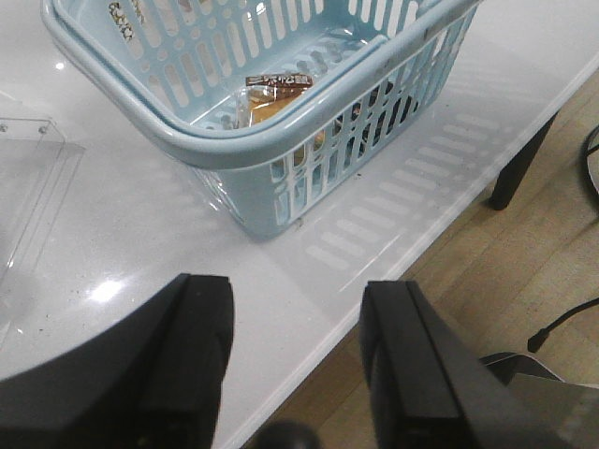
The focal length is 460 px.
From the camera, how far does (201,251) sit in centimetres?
42.0

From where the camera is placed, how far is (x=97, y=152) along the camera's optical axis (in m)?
0.484

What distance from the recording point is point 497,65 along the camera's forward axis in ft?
1.658

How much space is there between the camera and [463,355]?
0.085 meters

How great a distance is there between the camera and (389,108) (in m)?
0.388

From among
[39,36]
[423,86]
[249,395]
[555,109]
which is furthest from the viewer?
[39,36]

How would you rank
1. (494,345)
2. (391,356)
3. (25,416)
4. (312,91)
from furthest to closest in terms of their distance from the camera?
(494,345) → (312,91) → (391,356) → (25,416)

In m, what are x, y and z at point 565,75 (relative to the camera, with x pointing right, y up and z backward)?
(0.282, 0.137, -0.492)

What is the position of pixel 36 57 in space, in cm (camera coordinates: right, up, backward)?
(-32.1, 17.8, -56.4)

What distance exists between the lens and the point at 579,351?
1.102 metres

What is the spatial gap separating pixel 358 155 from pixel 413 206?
70mm

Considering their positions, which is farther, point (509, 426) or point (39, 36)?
point (39, 36)

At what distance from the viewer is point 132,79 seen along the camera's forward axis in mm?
270

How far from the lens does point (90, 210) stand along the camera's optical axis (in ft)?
1.474

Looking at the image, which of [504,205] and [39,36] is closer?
[39,36]

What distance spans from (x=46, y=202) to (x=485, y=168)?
430mm

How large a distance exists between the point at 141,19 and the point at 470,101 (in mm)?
328

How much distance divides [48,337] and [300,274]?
21.9cm

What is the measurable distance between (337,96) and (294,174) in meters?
0.093

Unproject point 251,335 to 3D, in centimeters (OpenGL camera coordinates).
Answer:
(-4.0, -10.9, -37.9)

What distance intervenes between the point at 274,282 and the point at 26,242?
0.241 m

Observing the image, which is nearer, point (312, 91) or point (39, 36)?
point (312, 91)

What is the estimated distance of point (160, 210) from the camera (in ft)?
1.457
